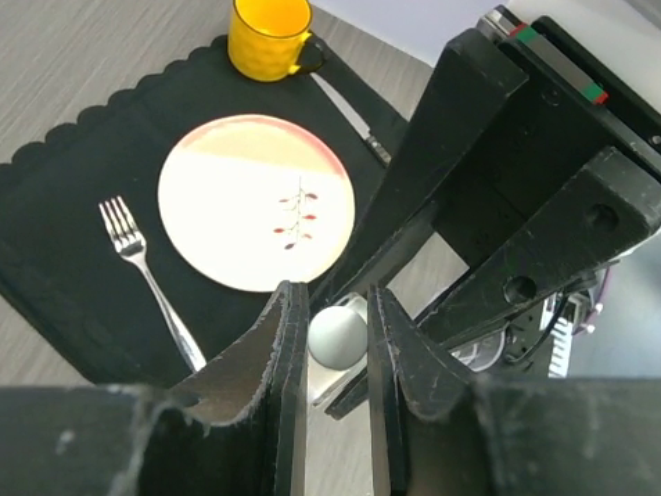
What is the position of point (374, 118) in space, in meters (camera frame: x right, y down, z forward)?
(0.056, -0.162, 0.673)

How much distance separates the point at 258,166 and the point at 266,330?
51.3 centimetres

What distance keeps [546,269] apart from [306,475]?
42.6 centimetres

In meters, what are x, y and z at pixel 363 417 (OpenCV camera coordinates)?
(0.033, 0.168, 0.544)

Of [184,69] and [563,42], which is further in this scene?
[184,69]

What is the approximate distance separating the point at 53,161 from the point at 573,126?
538mm

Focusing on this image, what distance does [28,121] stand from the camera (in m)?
0.56

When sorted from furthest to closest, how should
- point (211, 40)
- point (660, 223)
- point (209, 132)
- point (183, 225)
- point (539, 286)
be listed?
1. point (211, 40)
2. point (209, 132)
3. point (183, 225)
4. point (539, 286)
5. point (660, 223)

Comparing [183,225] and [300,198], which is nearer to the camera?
[183,225]

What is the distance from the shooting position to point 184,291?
53.6cm

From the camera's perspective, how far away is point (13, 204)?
0.52 meters

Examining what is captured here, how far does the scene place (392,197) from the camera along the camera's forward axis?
169 mm

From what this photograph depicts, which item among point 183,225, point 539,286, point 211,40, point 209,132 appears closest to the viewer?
point 539,286

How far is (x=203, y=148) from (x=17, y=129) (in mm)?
186

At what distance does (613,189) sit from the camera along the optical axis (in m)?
0.12

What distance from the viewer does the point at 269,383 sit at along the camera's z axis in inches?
3.14

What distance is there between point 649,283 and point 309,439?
495 millimetres

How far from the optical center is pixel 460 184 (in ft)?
0.60

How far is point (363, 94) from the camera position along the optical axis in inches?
26.88

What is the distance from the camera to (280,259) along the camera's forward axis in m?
0.57

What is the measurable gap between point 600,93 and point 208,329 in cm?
45.1

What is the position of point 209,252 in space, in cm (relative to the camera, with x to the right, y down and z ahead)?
(-12.1, 0.5, 55.1)

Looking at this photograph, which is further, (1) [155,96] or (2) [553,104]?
(1) [155,96]
